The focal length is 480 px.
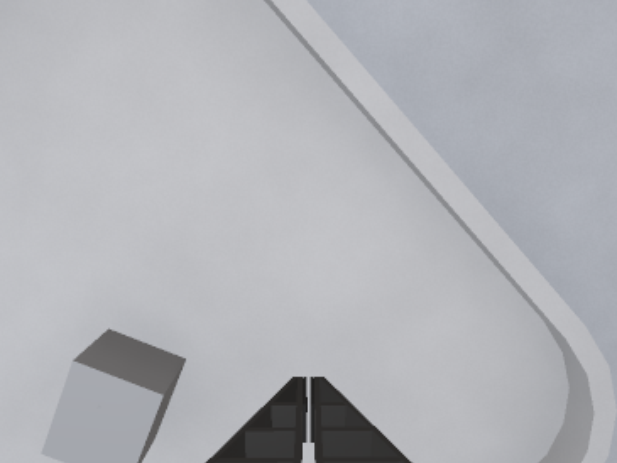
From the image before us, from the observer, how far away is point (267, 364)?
16.0 cm

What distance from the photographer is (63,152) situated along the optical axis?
14.9 centimetres

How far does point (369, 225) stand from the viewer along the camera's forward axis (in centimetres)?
15.0

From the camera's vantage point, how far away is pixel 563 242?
153 millimetres

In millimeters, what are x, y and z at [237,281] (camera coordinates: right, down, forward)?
(-23, 16, 155)

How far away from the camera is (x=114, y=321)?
0.523 ft

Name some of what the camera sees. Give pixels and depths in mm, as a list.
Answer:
- tray (139, 200): 151 mm
- block (112, 406): 139 mm

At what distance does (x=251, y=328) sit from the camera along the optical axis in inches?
6.23

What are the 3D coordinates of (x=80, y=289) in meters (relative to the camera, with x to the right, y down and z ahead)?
(-0.075, 0.019, 0.158)

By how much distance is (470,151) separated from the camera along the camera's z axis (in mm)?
148

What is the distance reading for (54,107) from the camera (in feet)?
0.48
